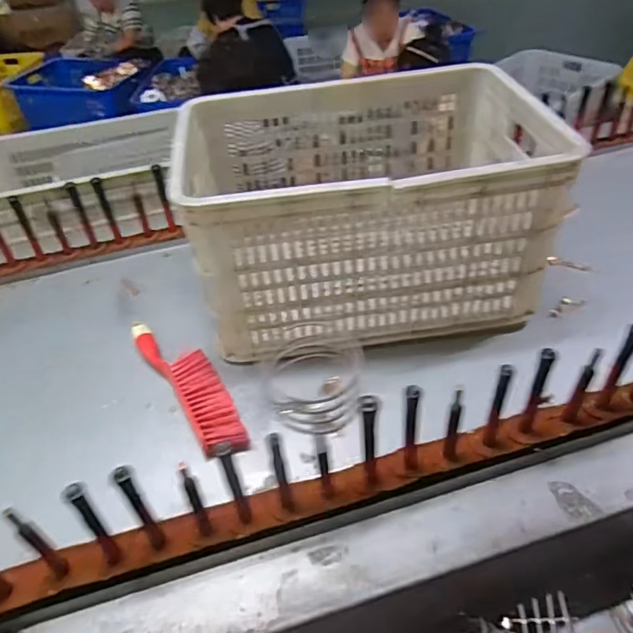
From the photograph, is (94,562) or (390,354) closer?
(94,562)

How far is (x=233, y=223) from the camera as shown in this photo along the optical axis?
2.109 ft

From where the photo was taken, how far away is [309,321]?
2.550 ft

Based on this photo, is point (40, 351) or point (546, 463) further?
point (40, 351)

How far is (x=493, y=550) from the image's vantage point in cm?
58.8

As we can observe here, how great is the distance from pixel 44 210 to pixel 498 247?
77.8 centimetres

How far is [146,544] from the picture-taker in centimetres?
59.3

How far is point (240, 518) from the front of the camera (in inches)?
23.32

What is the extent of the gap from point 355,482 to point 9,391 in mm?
596

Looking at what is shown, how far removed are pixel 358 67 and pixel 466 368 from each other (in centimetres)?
193.5

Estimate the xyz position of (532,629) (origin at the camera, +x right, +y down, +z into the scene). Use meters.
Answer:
(0.243, 0.352, 0.597)

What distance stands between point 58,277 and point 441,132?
2.400ft

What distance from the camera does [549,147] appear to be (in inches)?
28.45

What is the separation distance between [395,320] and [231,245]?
0.279 meters

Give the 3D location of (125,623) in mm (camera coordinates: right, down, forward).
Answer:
(-201, 323, 557)

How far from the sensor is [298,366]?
0.818 metres

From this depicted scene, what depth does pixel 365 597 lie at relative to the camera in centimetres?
55.8

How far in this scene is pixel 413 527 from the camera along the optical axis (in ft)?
2.005

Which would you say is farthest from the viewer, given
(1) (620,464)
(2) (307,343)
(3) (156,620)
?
(2) (307,343)

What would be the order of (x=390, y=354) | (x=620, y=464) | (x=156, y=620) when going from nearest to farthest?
(x=156, y=620) → (x=620, y=464) → (x=390, y=354)

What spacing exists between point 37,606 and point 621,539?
0.683 meters

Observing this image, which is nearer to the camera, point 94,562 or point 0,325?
point 94,562

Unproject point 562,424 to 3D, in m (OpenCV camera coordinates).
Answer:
(0.307, 0.134, 0.660)
